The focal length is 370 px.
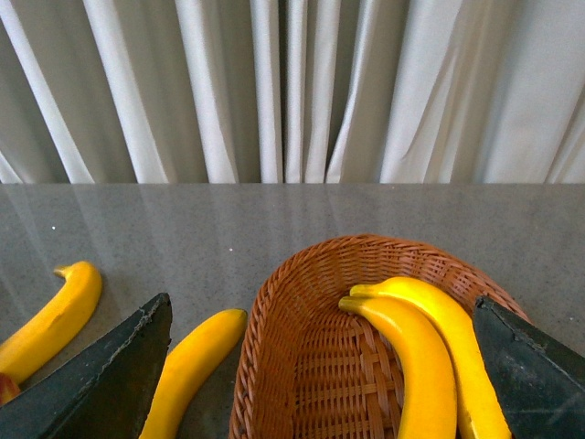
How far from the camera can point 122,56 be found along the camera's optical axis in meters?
0.548

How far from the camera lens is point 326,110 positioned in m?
0.584

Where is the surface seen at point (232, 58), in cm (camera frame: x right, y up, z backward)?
(-9.6, 26.4, -57.8)

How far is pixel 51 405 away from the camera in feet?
0.198

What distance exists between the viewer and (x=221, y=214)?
0.586m

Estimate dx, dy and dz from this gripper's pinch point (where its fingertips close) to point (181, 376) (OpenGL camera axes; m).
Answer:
(-0.101, -0.106, -0.203)

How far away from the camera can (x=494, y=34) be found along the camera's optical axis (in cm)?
52.8

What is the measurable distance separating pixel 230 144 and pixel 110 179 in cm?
26.9

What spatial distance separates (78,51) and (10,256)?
344 millimetres

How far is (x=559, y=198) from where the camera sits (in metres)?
0.615

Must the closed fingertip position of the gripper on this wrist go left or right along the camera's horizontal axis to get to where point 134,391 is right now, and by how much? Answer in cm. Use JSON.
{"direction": "left", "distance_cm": 4.2}

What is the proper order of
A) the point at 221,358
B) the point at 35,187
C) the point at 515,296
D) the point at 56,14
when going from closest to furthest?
the point at 221,358
the point at 515,296
the point at 56,14
the point at 35,187

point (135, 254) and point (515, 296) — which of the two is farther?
point (135, 254)

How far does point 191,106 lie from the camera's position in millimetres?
636

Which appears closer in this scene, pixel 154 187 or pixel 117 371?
pixel 117 371

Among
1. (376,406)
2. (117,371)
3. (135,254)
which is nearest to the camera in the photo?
(117,371)

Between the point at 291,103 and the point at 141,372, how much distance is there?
54.5 cm

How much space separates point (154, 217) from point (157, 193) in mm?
80

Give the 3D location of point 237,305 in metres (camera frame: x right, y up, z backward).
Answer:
(-0.064, -0.095, -0.419)

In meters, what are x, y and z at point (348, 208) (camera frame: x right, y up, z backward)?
(0.091, 0.024, -0.595)

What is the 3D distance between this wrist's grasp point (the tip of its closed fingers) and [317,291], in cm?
29.8

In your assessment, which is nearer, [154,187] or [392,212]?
[392,212]

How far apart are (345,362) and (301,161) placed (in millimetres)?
397

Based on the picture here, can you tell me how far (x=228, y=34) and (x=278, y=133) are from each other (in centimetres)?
16.9

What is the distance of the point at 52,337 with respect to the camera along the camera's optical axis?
0.354m

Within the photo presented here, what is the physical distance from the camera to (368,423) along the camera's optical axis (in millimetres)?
288

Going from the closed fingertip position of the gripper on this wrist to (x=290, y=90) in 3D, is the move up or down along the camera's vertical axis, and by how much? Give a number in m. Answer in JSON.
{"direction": "up", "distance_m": 0.230}
